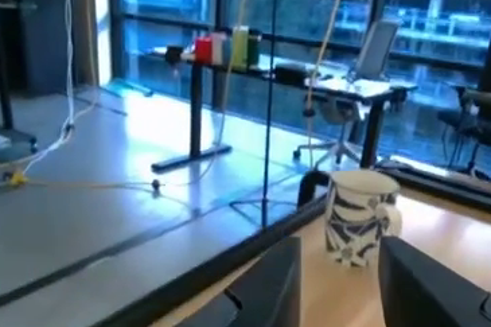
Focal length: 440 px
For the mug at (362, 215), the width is 92 millimeters.
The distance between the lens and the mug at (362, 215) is 517 millimeters.
